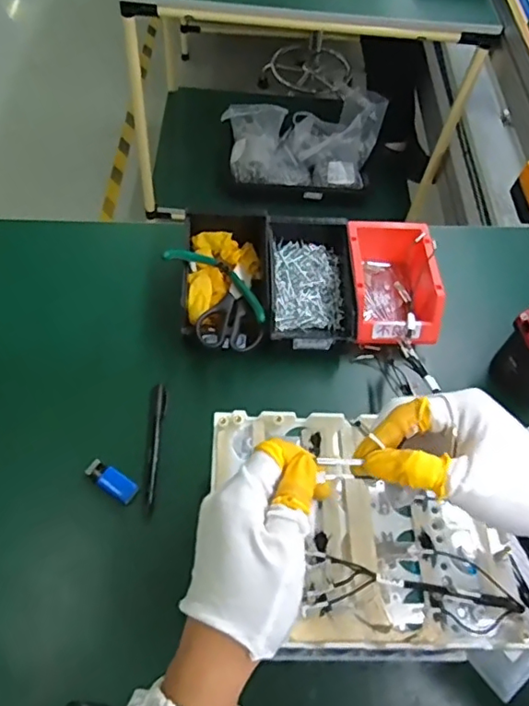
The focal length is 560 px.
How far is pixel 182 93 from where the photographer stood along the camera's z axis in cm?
201.5

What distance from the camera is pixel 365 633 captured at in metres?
0.410

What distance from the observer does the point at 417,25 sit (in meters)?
1.254

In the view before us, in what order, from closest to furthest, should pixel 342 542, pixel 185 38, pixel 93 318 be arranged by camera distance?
pixel 342 542 < pixel 93 318 < pixel 185 38

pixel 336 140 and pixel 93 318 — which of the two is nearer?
pixel 93 318

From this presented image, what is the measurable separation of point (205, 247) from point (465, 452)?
0.483 m

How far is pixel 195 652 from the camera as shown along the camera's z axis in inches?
12.46

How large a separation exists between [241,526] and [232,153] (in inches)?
63.61

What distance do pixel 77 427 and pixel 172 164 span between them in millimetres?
1405

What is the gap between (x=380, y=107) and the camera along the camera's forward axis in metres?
1.739

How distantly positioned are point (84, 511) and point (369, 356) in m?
0.377

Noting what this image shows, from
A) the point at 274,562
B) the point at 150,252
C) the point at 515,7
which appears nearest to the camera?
the point at 274,562

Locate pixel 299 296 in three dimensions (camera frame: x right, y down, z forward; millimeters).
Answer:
(45, -74, 725)

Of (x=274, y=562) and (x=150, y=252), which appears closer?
(x=274, y=562)

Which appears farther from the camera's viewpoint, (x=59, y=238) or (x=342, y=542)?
(x=59, y=238)

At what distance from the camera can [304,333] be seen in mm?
699

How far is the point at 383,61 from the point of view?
179.2cm

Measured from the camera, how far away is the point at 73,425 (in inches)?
24.32

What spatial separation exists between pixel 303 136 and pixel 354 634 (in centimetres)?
157.1

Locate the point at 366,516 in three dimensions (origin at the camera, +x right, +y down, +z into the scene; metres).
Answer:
(0.081, 0.129, 0.455)

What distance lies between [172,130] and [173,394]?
152.4cm

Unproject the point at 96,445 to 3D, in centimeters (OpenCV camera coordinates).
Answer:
(-18.2, 9.9, 61.3)

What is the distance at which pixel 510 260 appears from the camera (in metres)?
0.868
